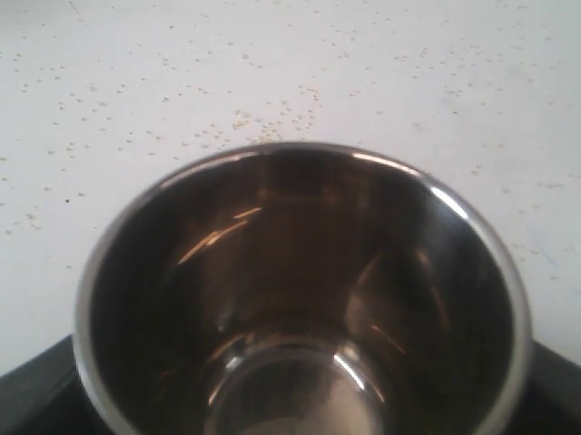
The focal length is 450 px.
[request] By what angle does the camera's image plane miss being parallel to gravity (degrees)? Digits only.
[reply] 52
